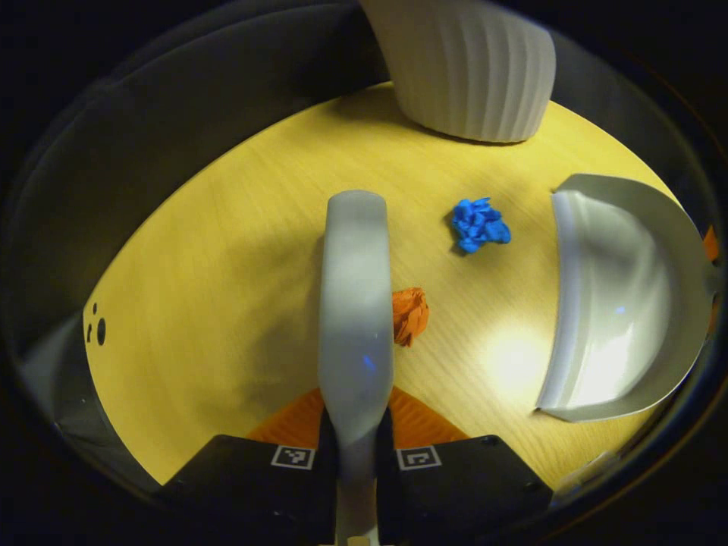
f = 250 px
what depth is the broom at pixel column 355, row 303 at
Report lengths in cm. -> 10.7
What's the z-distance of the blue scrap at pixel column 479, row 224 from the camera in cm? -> 15.3
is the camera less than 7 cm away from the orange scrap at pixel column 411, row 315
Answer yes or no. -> no
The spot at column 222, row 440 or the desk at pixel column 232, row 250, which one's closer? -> spot at column 222, row 440
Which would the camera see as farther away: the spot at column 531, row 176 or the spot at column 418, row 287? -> spot at column 531, row 176
